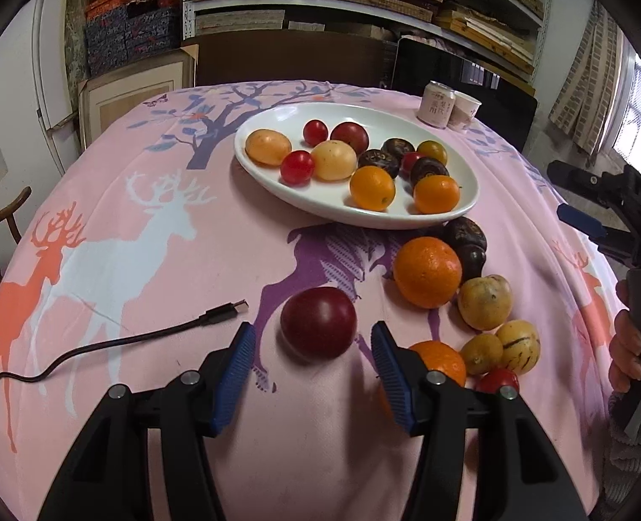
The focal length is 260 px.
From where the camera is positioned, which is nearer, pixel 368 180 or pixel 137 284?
pixel 137 284

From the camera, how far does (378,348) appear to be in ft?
0.345

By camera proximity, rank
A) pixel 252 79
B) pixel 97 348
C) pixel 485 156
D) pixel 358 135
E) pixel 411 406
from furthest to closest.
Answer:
pixel 252 79 > pixel 485 156 > pixel 358 135 > pixel 97 348 > pixel 411 406

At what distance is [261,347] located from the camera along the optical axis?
0.447 feet

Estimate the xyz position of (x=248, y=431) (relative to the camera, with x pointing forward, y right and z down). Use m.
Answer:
(0.105, -0.035, 0.085)

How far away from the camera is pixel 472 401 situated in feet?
0.213

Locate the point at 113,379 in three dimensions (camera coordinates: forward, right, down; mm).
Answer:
(102, -119, 68)

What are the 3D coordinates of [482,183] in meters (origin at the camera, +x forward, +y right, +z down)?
(0.304, 0.229, -0.108)

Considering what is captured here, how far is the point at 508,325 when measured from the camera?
0.139 metres

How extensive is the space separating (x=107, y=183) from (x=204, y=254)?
0.555 ft

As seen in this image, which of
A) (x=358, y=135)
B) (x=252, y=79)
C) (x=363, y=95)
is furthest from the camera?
(x=252, y=79)

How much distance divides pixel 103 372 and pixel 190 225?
129 millimetres

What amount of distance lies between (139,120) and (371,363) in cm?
49.9

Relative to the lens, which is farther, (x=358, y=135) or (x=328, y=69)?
(x=328, y=69)

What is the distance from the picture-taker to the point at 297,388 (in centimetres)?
12.4

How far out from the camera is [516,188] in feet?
1.028

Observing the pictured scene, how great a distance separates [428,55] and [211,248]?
2979 millimetres

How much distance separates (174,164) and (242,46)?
97.3 centimetres

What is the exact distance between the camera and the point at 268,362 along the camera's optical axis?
132 mm

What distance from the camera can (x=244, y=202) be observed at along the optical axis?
211mm

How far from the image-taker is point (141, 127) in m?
0.300

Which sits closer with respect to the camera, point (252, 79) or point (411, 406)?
point (411, 406)

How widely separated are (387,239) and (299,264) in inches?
3.00
